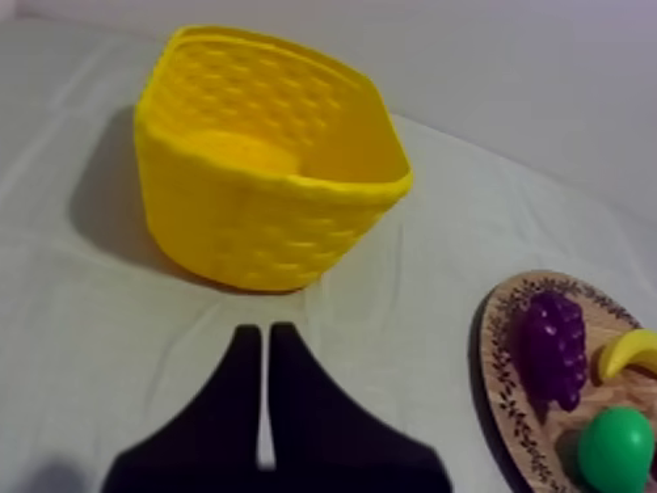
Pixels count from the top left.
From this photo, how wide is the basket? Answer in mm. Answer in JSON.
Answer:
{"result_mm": 173}
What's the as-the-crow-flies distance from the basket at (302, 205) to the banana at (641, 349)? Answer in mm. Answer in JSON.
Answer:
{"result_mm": 409}
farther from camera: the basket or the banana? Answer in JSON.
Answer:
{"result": "banana"}
